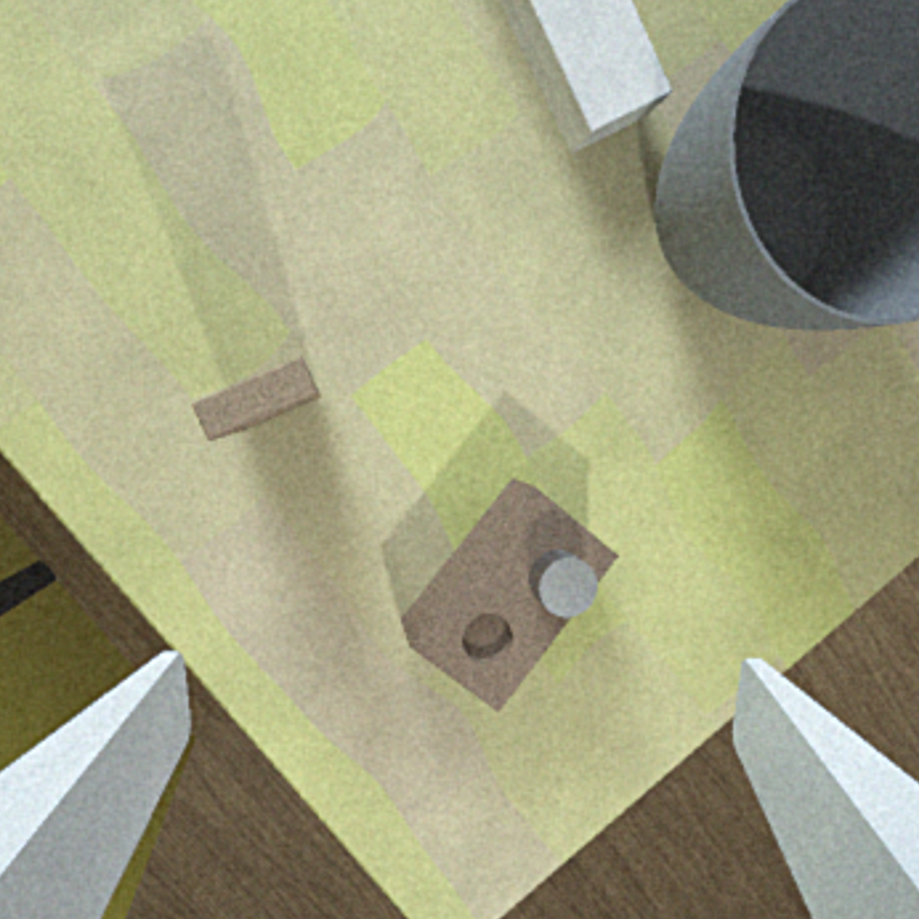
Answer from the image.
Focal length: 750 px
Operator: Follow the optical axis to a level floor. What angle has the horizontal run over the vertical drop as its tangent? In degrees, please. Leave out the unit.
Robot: 11
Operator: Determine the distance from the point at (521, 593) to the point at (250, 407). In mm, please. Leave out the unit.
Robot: 169
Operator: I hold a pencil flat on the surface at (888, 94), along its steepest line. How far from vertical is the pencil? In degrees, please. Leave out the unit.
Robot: 9
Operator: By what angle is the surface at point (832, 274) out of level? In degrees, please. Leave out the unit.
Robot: 70
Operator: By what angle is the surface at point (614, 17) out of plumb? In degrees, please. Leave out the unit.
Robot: 90
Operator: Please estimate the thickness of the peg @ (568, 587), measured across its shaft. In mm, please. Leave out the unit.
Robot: 29
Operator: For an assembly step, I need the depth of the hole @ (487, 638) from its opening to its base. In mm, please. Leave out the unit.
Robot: 8
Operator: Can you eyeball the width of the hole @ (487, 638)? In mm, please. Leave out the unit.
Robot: 25
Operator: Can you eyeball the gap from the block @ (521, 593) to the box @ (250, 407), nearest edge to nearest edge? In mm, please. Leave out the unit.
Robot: 108
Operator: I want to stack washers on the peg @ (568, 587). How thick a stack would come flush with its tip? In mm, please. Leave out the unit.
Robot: 20
